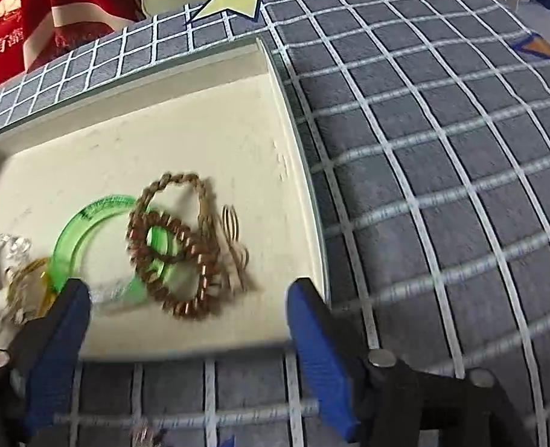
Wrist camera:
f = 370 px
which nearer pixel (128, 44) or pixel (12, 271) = Pixel (12, 271)
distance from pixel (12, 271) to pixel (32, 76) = 30.5 cm
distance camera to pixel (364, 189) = 20.6 cm
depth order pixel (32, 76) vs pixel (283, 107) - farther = Pixel (32, 76)
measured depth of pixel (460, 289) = 16.8 cm
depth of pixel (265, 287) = 18.8 cm
